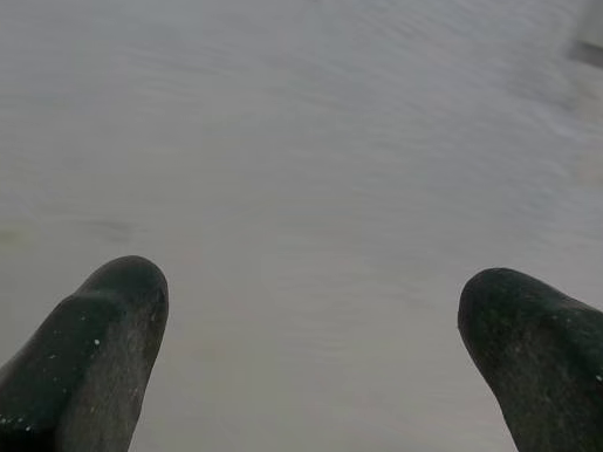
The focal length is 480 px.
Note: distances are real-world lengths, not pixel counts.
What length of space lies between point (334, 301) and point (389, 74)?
11.5 cm

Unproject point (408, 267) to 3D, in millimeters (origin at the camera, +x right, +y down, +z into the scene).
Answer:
(52, 21, 235)

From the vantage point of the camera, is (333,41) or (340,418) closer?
(333,41)

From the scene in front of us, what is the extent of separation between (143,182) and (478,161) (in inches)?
6.02

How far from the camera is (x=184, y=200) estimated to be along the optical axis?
230 mm

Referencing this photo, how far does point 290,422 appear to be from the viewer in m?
0.294

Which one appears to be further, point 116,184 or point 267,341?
point 267,341

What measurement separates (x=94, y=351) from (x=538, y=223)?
207 mm

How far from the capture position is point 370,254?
0.768ft

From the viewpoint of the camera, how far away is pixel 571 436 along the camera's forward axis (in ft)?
0.222

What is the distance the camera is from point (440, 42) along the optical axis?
0.187 metres

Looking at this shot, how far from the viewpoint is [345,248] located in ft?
0.768

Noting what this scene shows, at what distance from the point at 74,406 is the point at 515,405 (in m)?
0.072

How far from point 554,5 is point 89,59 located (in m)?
0.183

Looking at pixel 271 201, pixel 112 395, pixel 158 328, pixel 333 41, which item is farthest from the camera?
pixel 271 201

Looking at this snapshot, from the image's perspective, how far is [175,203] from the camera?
0.756 ft

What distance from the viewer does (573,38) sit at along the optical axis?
0.596 feet

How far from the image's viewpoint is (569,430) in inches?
2.68

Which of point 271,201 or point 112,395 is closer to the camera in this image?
point 112,395

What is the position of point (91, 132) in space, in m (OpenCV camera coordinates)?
(-0.097, -0.043, 0.217)

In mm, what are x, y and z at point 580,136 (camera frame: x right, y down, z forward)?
(113, -36, 199)

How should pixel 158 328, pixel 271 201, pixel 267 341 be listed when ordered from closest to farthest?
pixel 158 328 → pixel 271 201 → pixel 267 341
